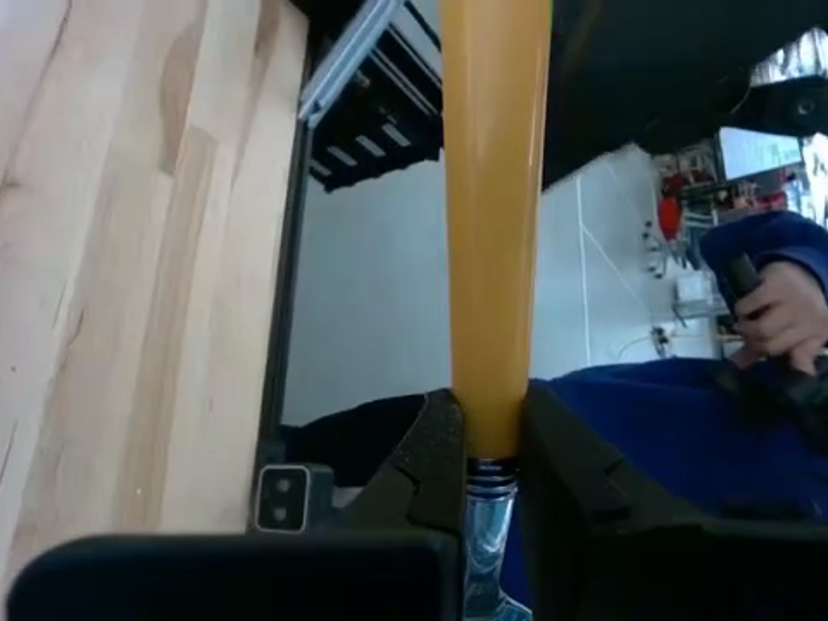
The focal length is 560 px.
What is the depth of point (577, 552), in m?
0.059
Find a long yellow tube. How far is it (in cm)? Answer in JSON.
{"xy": [495, 28], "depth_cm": 9.2}
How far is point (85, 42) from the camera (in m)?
0.334
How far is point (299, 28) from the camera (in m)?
0.504
